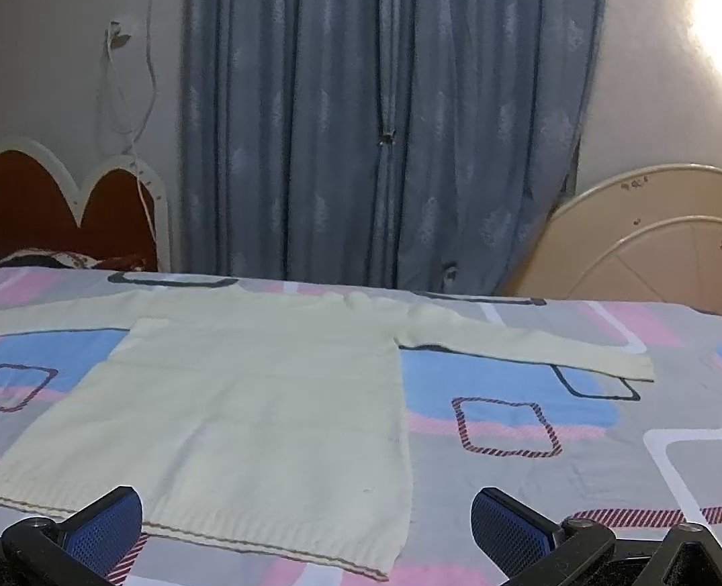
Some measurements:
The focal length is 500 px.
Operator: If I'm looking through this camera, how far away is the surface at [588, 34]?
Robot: ~138 cm.
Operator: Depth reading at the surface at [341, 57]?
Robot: ~152 cm.
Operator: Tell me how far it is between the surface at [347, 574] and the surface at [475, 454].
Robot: ~18 cm.
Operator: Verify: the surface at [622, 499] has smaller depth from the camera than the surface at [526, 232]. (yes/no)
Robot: Yes.
